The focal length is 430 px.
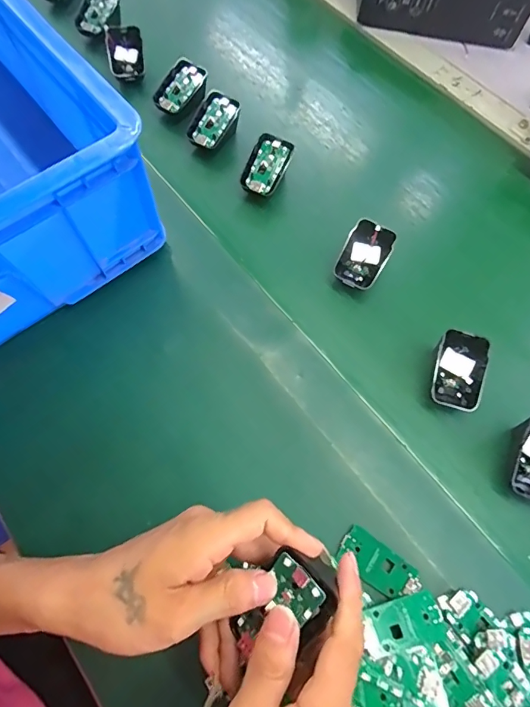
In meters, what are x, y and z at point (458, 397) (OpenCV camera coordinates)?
(0.177, 0.040, 0.399)

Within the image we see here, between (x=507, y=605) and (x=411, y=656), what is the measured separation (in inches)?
3.50

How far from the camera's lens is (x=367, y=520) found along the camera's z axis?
0.354 m

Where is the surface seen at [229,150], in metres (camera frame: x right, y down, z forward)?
(-0.044, -0.251, 0.525)

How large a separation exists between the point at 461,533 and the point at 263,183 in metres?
0.393

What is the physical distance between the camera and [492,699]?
0.989 feet

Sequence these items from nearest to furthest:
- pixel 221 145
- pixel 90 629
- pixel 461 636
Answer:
pixel 90 629
pixel 461 636
pixel 221 145

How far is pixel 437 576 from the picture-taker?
1.128 ft

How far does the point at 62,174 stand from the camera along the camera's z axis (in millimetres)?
288

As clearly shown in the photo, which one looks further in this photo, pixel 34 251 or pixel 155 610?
pixel 34 251

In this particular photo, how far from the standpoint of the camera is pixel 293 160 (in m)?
0.519

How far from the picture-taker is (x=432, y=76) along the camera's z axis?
600mm

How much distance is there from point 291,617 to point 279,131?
0.516 m

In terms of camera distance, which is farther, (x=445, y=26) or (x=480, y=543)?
(x=445, y=26)

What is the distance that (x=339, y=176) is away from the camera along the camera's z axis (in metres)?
0.527

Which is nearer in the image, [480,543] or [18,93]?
[480,543]

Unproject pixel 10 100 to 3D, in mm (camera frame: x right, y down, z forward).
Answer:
(-485, -482, 802)

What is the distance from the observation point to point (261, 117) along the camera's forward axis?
54.6 cm

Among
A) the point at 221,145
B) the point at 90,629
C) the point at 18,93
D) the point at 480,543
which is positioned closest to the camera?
the point at 90,629

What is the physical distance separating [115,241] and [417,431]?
1.081 ft

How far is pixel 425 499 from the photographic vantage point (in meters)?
0.370

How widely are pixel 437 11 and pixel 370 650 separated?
30.85 inches

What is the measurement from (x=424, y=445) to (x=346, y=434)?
0.077 meters
